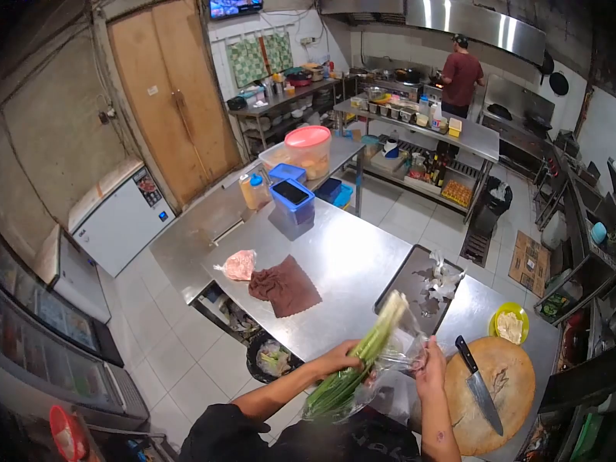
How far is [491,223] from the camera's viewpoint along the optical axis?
5.024 feet

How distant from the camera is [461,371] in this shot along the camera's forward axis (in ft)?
1.493

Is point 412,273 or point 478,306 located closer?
point 478,306

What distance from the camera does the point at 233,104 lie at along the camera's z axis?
1.981 metres

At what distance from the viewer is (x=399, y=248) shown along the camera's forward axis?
2.905 ft

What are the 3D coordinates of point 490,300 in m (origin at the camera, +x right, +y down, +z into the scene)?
(0.656, 0.251, 0.640)

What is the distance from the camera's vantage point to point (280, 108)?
2394mm

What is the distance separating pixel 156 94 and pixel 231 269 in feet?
5.519

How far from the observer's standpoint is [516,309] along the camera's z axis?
1.862 ft

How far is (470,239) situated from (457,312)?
1.333 metres

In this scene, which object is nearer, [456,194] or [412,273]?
[412,273]

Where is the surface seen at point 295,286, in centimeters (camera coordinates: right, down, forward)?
(-4.5, 18.8, 79.7)

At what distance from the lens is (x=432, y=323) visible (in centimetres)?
63.5

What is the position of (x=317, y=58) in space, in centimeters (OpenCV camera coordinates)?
(8.1, -207.6, 229.3)

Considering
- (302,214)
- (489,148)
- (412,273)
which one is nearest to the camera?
(412,273)

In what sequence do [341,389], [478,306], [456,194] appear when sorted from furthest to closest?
1. [456,194]
2. [478,306]
3. [341,389]

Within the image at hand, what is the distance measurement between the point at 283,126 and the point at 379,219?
58.75 inches

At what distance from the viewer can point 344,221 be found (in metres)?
1.009

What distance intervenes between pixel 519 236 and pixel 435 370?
2.008 m

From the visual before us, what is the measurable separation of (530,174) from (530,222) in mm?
731

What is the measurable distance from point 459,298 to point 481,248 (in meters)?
1.273

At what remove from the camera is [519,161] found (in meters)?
1.820

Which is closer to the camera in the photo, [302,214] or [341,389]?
[341,389]
